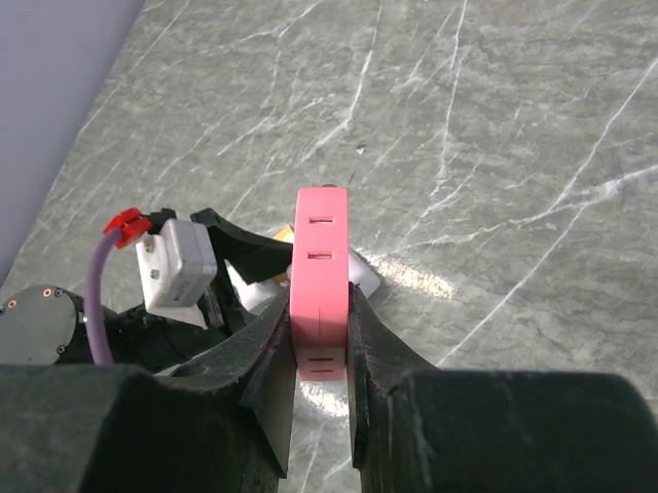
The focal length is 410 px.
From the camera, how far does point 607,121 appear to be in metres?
0.349

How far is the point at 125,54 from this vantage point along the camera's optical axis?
665mm

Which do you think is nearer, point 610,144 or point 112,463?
point 112,463

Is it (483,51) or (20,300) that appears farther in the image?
(483,51)

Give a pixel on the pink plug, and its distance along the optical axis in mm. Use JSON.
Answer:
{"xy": [320, 236], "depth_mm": 122}

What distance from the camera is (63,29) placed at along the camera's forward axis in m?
0.644

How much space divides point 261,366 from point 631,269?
342 millimetres

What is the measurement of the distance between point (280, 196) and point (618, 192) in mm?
327

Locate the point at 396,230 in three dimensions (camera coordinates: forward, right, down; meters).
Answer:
(0.399, 0.059, -0.014)

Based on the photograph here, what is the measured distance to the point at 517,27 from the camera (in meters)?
0.405

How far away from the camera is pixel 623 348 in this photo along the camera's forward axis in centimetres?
30.2

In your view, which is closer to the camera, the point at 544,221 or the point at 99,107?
the point at 544,221

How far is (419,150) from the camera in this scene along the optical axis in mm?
411

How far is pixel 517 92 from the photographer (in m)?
0.387

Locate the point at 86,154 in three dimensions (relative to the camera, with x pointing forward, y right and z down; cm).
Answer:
(63.4, -39.5, -14.2)

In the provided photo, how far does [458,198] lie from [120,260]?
1.445ft

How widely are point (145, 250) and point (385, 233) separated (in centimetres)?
22.7

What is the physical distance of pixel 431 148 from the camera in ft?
1.335
